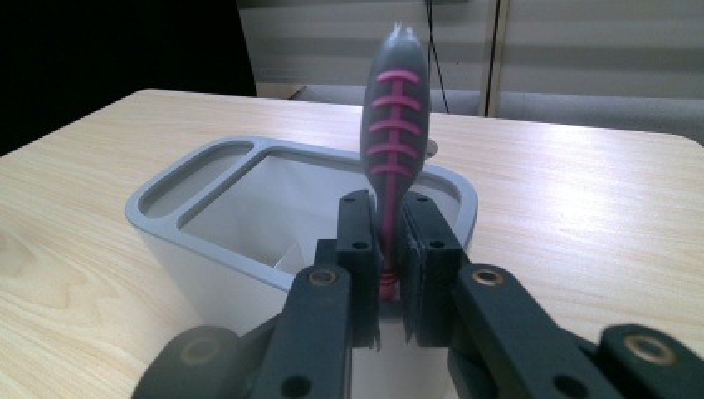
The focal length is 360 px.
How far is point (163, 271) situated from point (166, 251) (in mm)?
157

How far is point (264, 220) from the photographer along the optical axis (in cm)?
22.8

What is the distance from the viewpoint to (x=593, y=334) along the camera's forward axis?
0.669ft

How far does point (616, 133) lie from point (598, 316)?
0.228 metres

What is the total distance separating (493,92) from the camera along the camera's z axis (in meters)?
1.392

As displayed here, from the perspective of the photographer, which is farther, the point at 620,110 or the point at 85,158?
the point at 620,110

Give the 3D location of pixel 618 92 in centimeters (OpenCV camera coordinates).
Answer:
(91.2, -36.4, 122.2)

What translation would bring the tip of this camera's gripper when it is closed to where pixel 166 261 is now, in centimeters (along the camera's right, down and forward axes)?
(-9.2, 2.2, 5.0)

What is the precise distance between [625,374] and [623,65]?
148.0 cm

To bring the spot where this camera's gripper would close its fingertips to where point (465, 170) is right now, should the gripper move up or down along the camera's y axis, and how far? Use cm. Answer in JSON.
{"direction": "up", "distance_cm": 3.3}

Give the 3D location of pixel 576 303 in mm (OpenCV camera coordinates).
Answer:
(139, 64, 220)

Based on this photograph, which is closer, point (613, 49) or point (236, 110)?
point (236, 110)

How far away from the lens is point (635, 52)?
1.139 m

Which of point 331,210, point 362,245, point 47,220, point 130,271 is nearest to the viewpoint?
point 362,245

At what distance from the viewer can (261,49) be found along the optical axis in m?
1.708

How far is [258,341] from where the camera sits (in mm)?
63

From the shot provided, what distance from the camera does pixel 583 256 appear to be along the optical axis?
0.808 ft

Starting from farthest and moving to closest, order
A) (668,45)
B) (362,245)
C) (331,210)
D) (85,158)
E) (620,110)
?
(620,110)
(668,45)
(85,158)
(331,210)
(362,245)

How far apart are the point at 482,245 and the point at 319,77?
5.070 ft

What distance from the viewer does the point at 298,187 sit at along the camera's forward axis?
0.672ft

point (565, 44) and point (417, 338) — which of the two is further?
point (565, 44)

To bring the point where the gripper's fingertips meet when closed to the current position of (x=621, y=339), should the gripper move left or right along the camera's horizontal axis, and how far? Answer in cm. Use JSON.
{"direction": "right", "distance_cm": 3.3}

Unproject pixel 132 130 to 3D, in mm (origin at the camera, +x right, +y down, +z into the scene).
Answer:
(-319, -99, 521)

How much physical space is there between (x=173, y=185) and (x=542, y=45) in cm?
138.3

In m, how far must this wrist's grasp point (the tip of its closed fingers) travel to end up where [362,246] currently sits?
0.033

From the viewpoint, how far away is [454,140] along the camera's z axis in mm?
386
